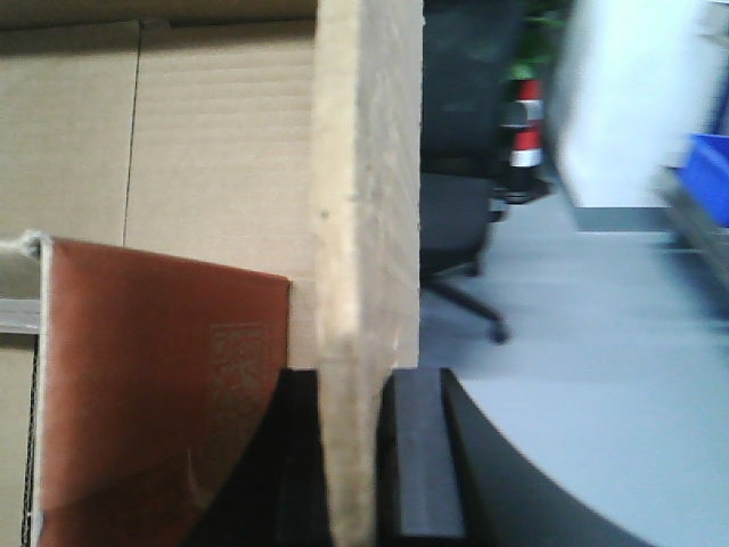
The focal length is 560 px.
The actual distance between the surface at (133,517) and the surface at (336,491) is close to 13.5 cm.
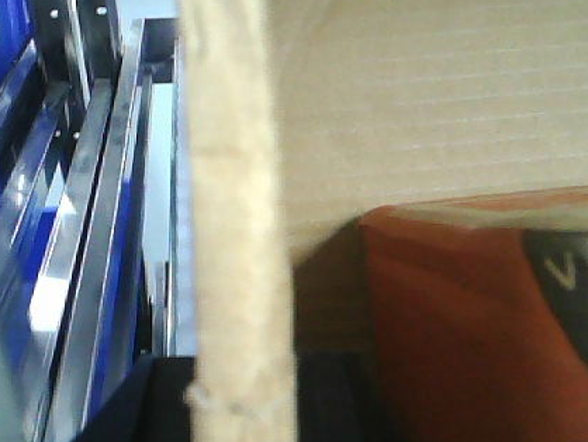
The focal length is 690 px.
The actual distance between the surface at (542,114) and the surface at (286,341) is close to 21.3 cm.
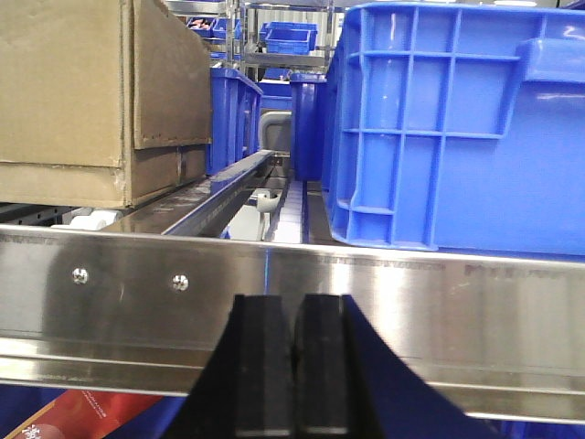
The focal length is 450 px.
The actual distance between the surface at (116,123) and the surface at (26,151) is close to 8.7 cm.
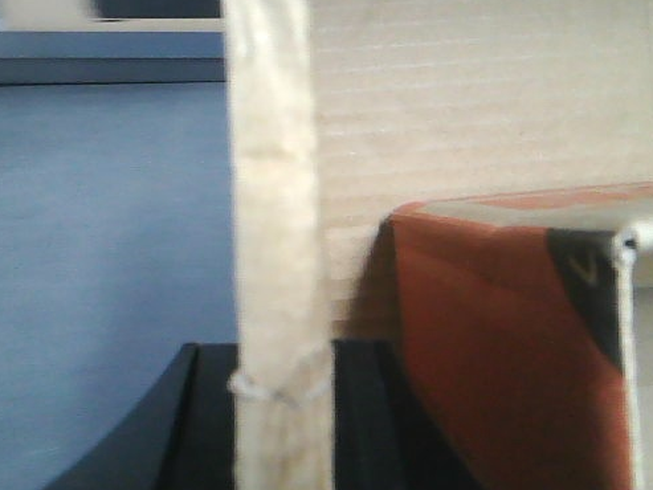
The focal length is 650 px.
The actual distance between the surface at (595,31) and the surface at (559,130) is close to 4.2 cm.
